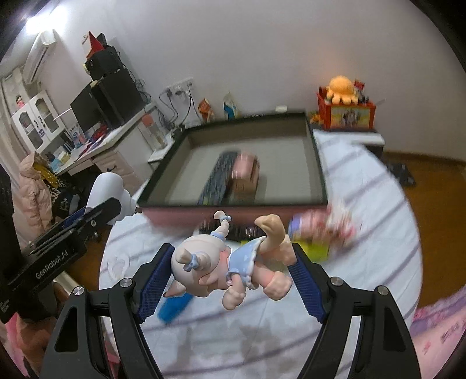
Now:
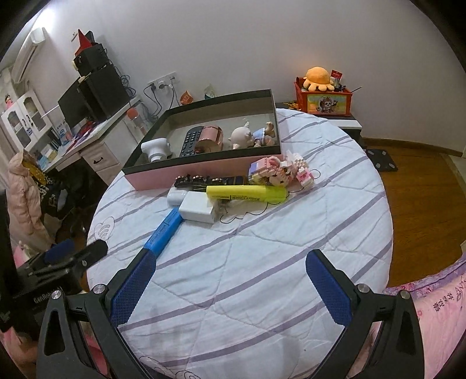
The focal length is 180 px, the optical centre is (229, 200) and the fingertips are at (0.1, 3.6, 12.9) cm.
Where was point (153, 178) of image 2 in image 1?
[174, 217]
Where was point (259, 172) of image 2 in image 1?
[302, 230]
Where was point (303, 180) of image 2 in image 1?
[347, 238]
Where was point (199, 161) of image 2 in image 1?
[231, 208]
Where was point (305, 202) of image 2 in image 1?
[345, 261]
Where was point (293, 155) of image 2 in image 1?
[338, 207]
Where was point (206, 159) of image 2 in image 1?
[241, 205]
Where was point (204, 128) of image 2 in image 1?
[238, 159]
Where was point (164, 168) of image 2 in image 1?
[187, 209]
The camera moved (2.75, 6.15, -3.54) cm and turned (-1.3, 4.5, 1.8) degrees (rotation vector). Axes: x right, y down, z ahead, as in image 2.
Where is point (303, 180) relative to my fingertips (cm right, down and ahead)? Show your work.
Same point in image 1: (347, 238)
Lens distortion: too large to triangulate
Estimated depth ≈ 21.8 cm
Right of the camera ≈ 9.6 cm
Down from the camera ≈ -2.6 cm
Offset = (right, down, depth) - fingertips = (9.6, -2.6, 21.8) - (0.1, 3.6, 12.9) = (9.5, -6.2, 8.9) cm
If I closed now, would that point be between the fingertips? no
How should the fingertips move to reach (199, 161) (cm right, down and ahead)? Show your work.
Same point in image 1: (231, 208)
Lens distortion: small
Corrected for the turn = (231, 208) rotated by (1.3, -4.5, -1.8) degrees = (217, 204)
Parallax in y = 204 - 161 = 43 px
Pixels from centre = 204 - 200 = 4 px
Depth = (focal length · move down - pixels from centre · move ahead) / parallax = (180 · 6.15 - 4 · (-3.54)) / 43 = (1107 - (-14.16)) / 43 = 1121.16 / 43 = 26.1 cm
Right of the camera ≈ -4.5 cm
Down from the camera ≈ -5.6 cm
Offset = (right, down, depth) - fingertips = (-4.5, -5.6, 26.1) - (0.1, 3.6, 12.9) = (-4.6, -9.2, 13.2) cm
If I closed now, would that point be between the fingertips? no
